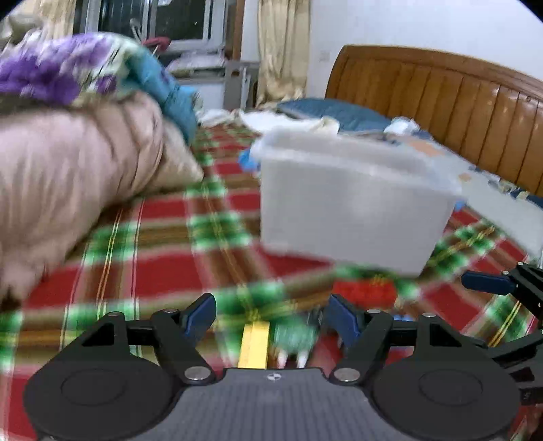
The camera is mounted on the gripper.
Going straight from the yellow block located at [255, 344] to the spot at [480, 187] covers 75.4 cm.
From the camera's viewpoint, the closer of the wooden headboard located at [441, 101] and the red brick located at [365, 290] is the red brick.
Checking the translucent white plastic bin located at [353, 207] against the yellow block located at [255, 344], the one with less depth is the yellow block.
